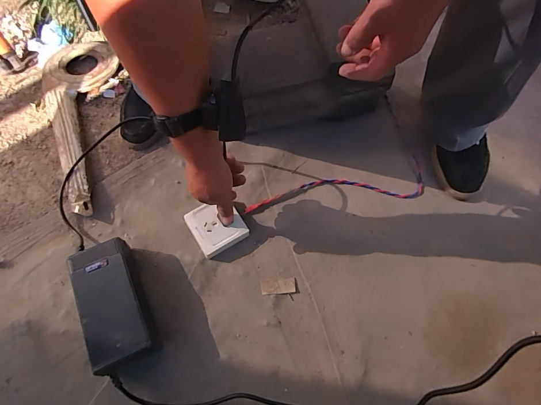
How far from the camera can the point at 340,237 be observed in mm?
596

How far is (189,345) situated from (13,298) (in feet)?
0.962

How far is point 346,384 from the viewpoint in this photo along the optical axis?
490 mm

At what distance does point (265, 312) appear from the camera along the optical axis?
20.82 inches

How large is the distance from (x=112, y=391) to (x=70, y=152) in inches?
16.67

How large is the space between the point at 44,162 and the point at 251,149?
404 mm

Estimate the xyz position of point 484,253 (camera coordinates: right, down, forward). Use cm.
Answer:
(39.5, 9.4, 60.8)

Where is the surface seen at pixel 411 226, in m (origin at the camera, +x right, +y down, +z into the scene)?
(0.262, 0.044, 0.610)

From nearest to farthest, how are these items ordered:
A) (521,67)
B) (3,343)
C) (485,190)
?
(521,67) < (3,343) < (485,190)

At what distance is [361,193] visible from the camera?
2.076 feet

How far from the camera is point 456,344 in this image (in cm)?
52.5

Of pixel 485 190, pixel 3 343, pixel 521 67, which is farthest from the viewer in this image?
pixel 485 190

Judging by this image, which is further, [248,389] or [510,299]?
[510,299]

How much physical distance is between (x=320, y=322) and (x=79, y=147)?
55.0 centimetres

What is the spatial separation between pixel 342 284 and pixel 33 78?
789 millimetres

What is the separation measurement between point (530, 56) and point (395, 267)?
1.164ft

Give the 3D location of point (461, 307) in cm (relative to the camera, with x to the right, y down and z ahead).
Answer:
(32.0, 17.6, 55.2)

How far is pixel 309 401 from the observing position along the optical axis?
0.480 metres

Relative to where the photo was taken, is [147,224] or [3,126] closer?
[147,224]

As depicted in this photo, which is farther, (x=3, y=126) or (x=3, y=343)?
(x=3, y=126)

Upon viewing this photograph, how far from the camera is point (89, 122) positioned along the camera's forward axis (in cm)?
68.0

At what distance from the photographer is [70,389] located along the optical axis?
468 millimetres

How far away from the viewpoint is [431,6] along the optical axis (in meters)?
0.314
